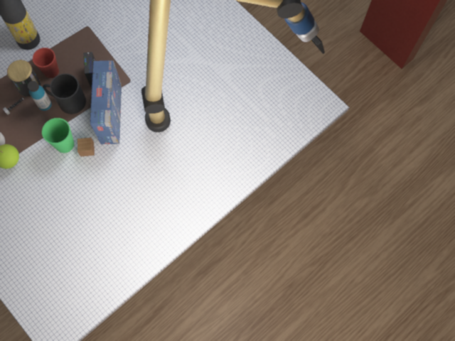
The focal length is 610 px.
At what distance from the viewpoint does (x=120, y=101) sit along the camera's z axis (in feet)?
6.265

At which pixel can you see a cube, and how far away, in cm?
(85, 147), 182.8 cm

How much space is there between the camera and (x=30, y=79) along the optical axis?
6.070ft

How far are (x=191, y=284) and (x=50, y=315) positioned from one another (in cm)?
93.3

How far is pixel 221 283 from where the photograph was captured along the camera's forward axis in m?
2.571

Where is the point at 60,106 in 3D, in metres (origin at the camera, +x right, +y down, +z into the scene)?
(-0.515, -0.198, 1.876)

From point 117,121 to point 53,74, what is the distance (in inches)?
11.08

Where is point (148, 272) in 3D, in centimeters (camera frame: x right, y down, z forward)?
(-22.5, 29.2, 174.5)

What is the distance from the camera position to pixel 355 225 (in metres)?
2.659

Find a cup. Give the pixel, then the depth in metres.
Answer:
(57, 134), 1.861 metres

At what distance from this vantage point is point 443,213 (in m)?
2.681

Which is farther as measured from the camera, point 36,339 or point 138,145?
point 138,145

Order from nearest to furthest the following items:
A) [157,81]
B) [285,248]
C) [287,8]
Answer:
[287,8]
[157,81]
[285,248]

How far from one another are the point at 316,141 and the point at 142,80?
1.089m

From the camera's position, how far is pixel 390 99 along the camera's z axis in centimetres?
286.7

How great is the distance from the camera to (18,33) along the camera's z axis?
1896 mm

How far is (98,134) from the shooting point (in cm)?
180.2

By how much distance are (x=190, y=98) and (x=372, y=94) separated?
1244 millimetres

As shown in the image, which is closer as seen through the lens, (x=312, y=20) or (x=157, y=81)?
(x=312, y=20)
